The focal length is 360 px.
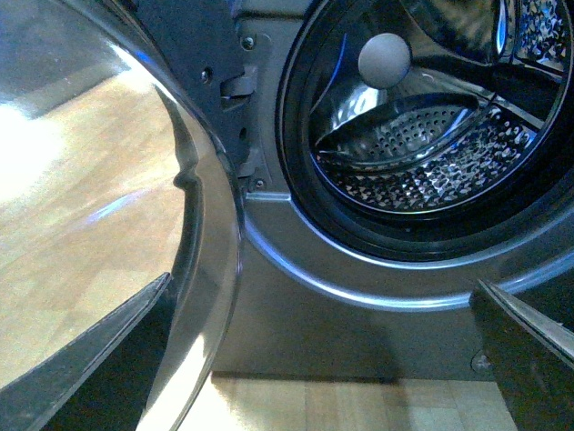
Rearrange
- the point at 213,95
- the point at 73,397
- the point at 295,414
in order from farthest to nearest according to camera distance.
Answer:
the point at 295,414 → the point at 213,95 → the point at 73,397

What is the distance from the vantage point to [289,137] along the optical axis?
39.4cm

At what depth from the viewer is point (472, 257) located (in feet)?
1.609

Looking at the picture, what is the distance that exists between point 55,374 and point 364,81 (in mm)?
832

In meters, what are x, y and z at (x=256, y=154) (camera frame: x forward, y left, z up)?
(0.397, 0.034, 0.067)

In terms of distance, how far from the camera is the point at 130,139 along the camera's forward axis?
0.194 metres

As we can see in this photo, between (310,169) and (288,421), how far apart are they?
0.438m

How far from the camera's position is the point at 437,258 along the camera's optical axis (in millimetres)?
498

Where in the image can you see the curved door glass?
(105,181)

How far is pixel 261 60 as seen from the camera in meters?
0.343

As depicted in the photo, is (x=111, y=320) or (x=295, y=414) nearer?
(x=111, y=320)

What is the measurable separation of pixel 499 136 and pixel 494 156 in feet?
0.290

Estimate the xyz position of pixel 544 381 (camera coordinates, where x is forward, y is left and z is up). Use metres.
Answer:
(0.073, -0.053, -0.034)

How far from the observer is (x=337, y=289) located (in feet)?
1.696

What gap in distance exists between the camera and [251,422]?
597 mm

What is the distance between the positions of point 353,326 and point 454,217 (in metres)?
0.222

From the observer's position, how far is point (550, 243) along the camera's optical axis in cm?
46.2

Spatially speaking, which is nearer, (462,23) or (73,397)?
(73,397)
